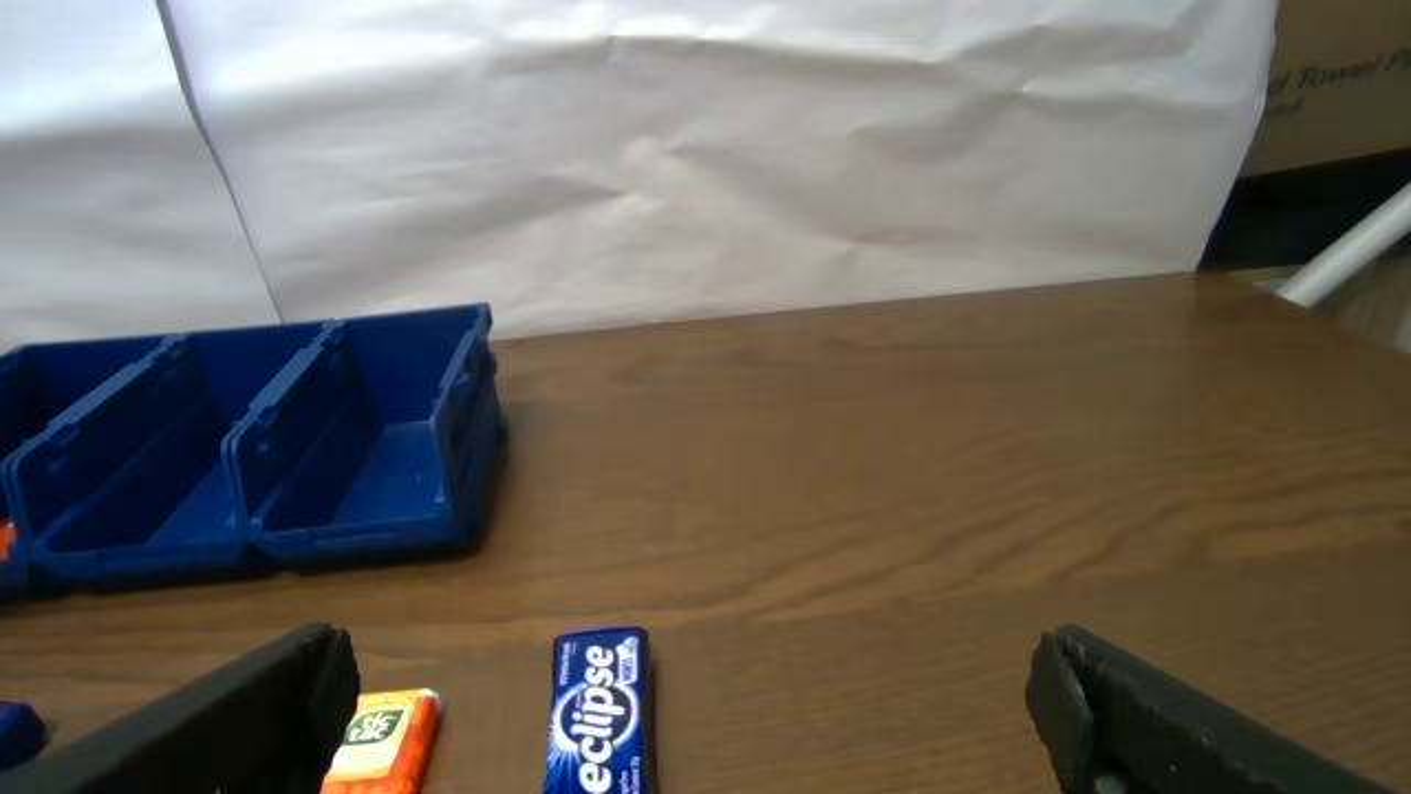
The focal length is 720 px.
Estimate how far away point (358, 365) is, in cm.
47.2
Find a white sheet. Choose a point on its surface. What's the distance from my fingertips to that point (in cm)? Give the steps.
Where the fingertips would meet: pixel (703, 626), depth ~ 9.9 cm
White sheet: pixel (706, 153), depth ~ 56.3 cm
Ahead = object depth - fingertip depth = 56.3 - 9.9 = 46.4 cm
Right of the fingertips ~ 0.4 cm
Down from the fingertips ~ -22.6 cm
Total distance = sqrt(ahead**2 + right**2 + down**2) = sqrt(46.4**2 + 0.4**2 + (-22.6)**2) = 51.6 cm
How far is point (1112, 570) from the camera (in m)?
0.344
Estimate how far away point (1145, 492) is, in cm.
39.2
